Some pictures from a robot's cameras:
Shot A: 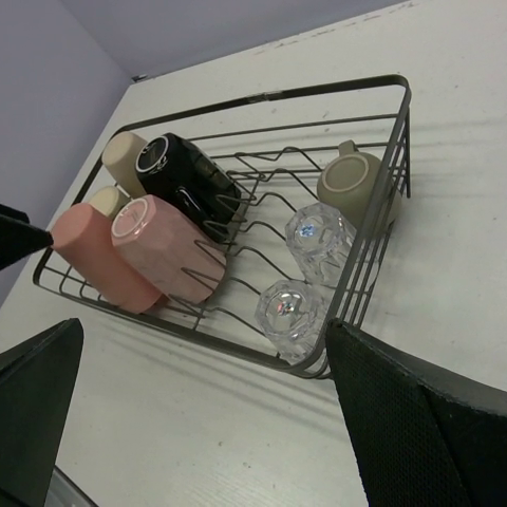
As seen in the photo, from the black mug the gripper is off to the right.
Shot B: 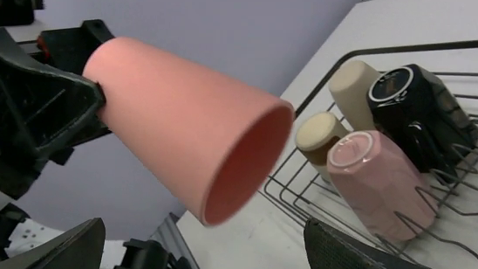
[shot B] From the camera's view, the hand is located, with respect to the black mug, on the left.
